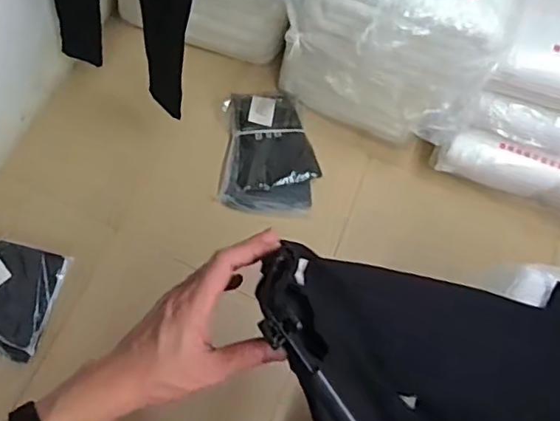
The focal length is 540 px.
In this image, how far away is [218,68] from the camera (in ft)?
5.866

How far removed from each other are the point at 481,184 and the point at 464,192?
0.055 m

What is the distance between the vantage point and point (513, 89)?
1655 millimetres

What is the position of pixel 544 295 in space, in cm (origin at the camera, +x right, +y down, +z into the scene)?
(52.3, 16.2, 126.0)

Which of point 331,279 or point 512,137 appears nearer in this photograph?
point 331,279

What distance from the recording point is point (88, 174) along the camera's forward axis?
1.637 m

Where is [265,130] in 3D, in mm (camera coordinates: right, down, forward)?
(-55, -268, 1799)

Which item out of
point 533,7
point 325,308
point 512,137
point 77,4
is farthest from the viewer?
point 512,137

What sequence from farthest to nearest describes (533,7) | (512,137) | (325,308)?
(512,137), (533,7), (325,308)

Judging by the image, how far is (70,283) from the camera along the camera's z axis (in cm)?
154.3

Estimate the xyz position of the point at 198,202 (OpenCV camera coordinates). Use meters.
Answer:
(-0.263, -0.030, 1.706)

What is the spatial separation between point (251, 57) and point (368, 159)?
52.3 cm

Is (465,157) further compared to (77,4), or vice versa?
(465,157)

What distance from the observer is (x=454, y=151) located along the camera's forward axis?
1820mm

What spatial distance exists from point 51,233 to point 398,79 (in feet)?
3.610

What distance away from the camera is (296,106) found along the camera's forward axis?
6.027 feet

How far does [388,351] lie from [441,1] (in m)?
0.899

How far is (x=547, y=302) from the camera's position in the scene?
125.2cm

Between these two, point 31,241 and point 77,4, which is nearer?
point 77,4

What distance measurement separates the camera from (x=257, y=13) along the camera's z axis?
1.749 meters

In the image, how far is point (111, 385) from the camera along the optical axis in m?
0.416

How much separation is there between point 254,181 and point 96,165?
50.6cm

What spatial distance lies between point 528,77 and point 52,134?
139.3cm
